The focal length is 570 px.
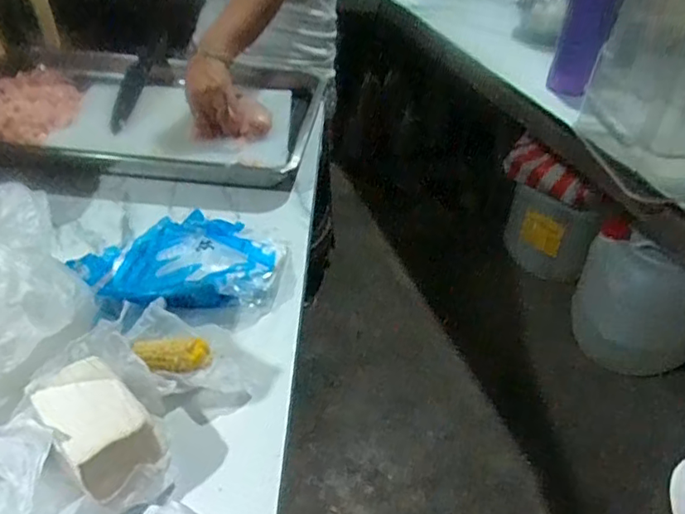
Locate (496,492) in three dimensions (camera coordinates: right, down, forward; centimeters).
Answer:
(33.0, 50.4, 120.8)

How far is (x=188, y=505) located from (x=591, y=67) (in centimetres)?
126.2

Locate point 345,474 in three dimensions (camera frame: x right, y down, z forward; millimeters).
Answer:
(7, 471, 1228)

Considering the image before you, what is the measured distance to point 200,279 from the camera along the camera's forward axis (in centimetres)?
59.4

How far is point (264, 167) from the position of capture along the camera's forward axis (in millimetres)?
778

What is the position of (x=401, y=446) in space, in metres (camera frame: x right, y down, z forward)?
(0.132, 0.425, 1.271)

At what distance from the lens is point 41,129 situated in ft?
2.85

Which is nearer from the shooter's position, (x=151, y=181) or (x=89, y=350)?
(x=89, y=350)

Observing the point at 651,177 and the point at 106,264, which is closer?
the point at 106,264

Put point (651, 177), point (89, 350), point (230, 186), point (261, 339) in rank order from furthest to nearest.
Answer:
point (651, 177) → point (230, 186) → point (261, 339) → point (89, 350)

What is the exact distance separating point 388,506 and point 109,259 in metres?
0.83

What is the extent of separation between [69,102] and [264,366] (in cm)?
65.9

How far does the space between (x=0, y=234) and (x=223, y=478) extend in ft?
0.81

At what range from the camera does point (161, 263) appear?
0.61 metres

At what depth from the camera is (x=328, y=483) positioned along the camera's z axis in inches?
47.65

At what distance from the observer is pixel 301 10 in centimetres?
118.9

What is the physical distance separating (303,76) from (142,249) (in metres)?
0.62

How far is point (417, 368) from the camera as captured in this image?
4.758 feet

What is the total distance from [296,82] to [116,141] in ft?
1.36

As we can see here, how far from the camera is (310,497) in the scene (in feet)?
3.88

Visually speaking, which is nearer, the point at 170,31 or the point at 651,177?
the point at 651,177

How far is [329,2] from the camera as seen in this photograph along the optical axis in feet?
3.90

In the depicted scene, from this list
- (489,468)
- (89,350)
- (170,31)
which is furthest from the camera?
(170,31)
